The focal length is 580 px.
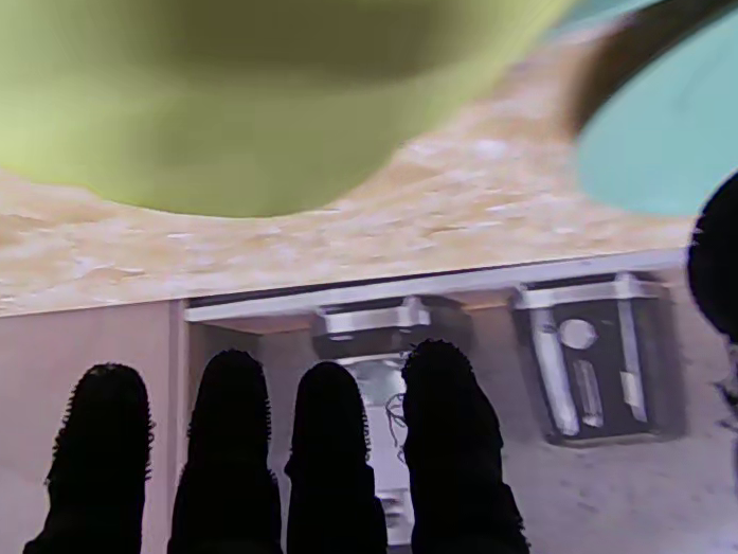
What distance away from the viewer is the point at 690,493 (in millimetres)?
375

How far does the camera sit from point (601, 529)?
1.228ft

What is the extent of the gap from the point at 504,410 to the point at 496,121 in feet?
0.781

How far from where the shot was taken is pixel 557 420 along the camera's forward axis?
1.272ft

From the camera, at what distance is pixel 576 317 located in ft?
1.300

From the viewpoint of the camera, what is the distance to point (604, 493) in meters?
0.378

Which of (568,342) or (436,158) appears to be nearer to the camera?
(436,158)

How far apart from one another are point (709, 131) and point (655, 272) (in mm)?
209

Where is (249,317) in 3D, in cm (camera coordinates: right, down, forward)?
(-8.5, 2.8, 41.2)

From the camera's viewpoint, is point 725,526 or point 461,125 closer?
point 461,125

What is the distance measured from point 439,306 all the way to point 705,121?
23.0cm

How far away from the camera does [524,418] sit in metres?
0.389

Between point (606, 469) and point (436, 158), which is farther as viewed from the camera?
point (606, 469)

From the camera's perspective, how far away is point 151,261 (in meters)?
0.342

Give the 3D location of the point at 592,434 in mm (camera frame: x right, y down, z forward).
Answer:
(148, 104, 385)

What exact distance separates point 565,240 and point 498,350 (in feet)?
0.301

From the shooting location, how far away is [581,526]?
375 millimetres
